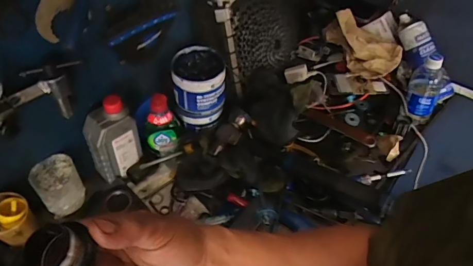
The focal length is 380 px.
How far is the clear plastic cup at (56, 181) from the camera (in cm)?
65.8
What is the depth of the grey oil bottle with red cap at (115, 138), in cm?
67.1
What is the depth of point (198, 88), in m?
0.692
